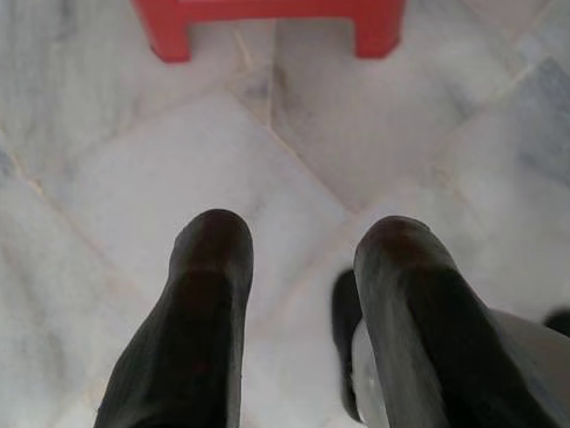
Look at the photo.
How far is the marble floor near column 69, row 176 from me, looking through this camera? Reply in plain English.
Answer:
The distance from the camera to the marble floor near column 69, row 176 comes out to 65.6 cm.
What's the depth of point column 485, row 131 in this frame? Reply in plain English.
Answer:
In camera coordinates, point column 485, row 131 has a depth of 63.6 cm.
how far point column 189, row 65 from the marble floor near column 69, row 176
Reply in plain English.
Answer:
Point column 189, row 65 and the marble floor near column 69, row 176 are 23.0 cm apart.
Straight-line distance, point column 485, row 131 to point column 131, row 346? Reply in plain English.
Answer:
The vector from point column 485, row 131 to point column 131, row 346 has a length of 65.0 cm.
Point column 189, row 65: more than 100 cm from the lens or not?
Answer:
No
